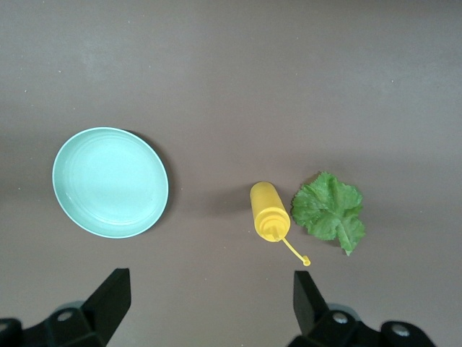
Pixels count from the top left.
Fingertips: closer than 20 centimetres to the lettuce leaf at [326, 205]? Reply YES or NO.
NO
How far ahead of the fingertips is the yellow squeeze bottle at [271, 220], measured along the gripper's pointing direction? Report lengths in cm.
19.4 centimetres
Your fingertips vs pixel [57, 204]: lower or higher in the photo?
lower
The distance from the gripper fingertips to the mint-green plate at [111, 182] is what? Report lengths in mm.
390 millimetres
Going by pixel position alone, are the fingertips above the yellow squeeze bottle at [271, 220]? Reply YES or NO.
NO
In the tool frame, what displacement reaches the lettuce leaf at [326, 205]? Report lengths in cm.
right by 18.2 centimetres, down by 3.5 centimetres, forward by 33.2 centimetres
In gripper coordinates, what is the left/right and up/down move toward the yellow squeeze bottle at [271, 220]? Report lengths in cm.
right by 6.3 centimetres, down by 2.1 centimetres
